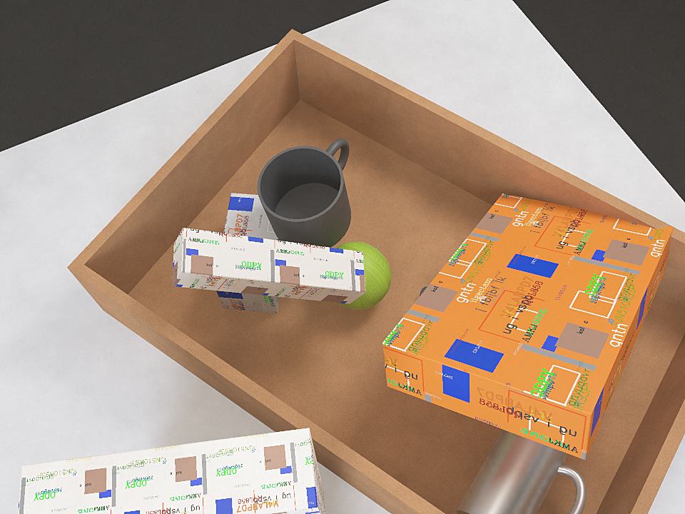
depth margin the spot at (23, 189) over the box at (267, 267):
9.1 in.
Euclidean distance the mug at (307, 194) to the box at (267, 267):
6.1 in.
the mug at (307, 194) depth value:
31.9 in.
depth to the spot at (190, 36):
82.0 in.
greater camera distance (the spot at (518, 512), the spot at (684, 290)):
The spot at (684, 290).
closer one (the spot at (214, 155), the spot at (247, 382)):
The spot at (247, 382).
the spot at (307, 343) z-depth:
32.1 in.
